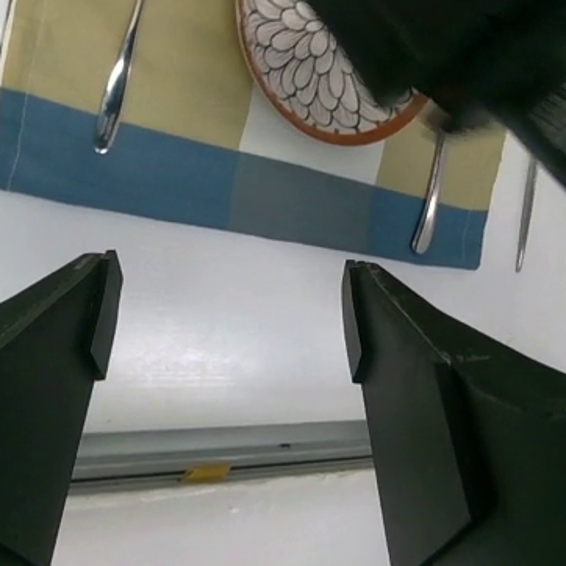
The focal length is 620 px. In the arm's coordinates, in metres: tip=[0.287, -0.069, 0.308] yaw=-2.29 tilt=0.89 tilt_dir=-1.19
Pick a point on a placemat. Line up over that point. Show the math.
Placemat: pixel (205, 154)
Spot straight below the gripper: (27, 181)
Error right in the image ≈ 0.129 m
Error up in the image ≈ 0.016 m
Image right, in the arm's axes = (cos(yaw), sin(yaw)) = (cos(-2.29), sin(-2.29)) = (-0.659, -0.752)
Image up, in the arm's axes = (-sin(yaw), cos(yaw)) = (0.752, -0.659)
Move = error right × image right + error up × image up = 0.129 × (-0.659, -0.752) + 0.016 × (0.752, -0.659) = (-0.073, -0.108) m
New position = tip + move = (0.287, -0.069) + (-0.073, -0.108) = (0.214, -0.177) m
Length of the move = √((-0.073)² + (-0.108)²) = 0.130 m
Already lined up (within 0.02 m)? 0.130 ≥ 0.02, so no
